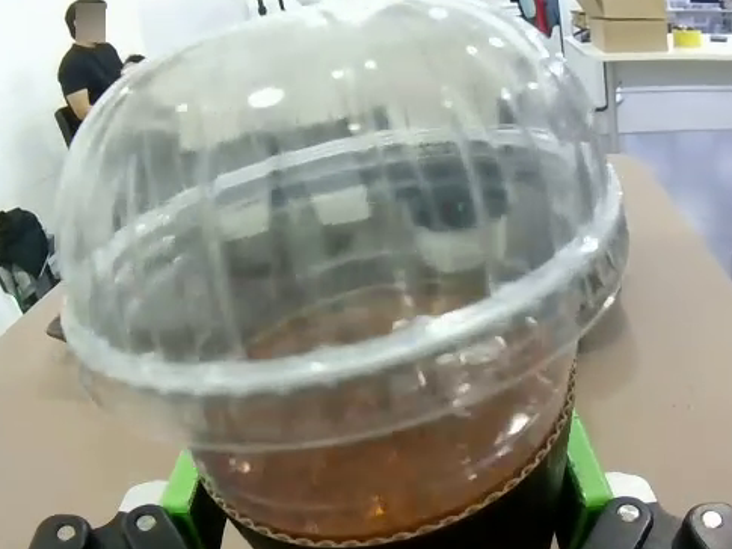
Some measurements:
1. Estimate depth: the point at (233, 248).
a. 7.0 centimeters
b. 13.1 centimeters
a
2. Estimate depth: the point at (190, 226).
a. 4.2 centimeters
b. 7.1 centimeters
b
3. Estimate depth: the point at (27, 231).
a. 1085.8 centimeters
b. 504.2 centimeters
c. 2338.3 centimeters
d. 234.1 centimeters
d
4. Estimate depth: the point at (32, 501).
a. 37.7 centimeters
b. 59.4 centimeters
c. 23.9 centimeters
c
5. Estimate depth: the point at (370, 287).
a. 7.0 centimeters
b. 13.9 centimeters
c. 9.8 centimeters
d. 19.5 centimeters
a
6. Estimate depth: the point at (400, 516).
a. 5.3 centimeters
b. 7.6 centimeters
b
